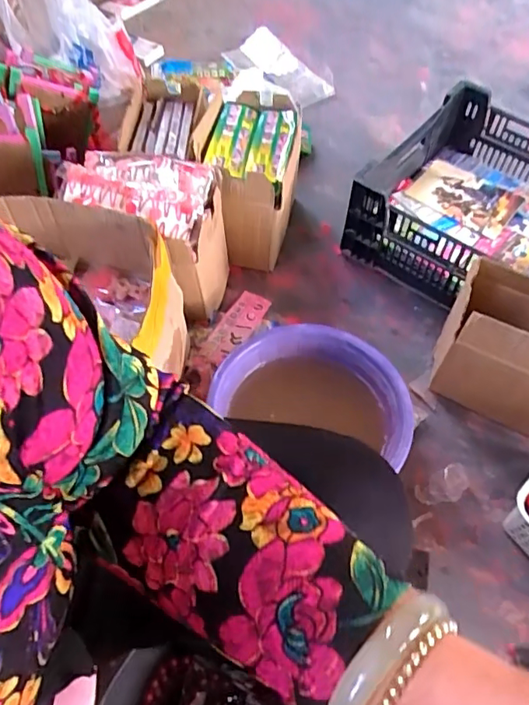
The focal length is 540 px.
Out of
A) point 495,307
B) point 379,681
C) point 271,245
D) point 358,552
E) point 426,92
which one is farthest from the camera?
point 426,92

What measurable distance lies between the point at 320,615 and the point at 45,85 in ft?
3.760

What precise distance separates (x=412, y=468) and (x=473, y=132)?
2.367 feet

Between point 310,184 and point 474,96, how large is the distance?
36.8cm

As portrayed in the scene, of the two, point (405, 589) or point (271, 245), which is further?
point (271, 245)

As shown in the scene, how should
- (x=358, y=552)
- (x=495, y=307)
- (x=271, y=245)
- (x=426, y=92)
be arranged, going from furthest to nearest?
1. (x=426, y=92)
2. (x=271, y=245)
3. (x=495, y=307)
4. (x=358, y=552)

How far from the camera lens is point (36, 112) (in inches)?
41.51

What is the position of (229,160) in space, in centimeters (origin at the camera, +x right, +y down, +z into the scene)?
(-6.2, -33.7, 94.2)

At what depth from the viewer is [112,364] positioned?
0.267m

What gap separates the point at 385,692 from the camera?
0.728ft

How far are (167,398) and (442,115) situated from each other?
0.990 metres

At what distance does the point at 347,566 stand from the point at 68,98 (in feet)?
3.677

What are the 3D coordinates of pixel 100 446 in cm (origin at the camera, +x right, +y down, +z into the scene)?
(-8.1, 4.6, 26.4)

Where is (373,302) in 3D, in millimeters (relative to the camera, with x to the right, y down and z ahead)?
(212, -97, 1036)

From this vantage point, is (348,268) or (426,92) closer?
(348,268)

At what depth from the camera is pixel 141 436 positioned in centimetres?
28.8

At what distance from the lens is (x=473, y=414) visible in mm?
896

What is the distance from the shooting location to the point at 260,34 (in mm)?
1437

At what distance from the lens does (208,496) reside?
0.275 metres

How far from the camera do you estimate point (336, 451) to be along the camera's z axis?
0.376 metres

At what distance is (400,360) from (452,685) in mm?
810

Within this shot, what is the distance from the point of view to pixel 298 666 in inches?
9.38

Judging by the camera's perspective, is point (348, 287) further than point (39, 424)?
Yes
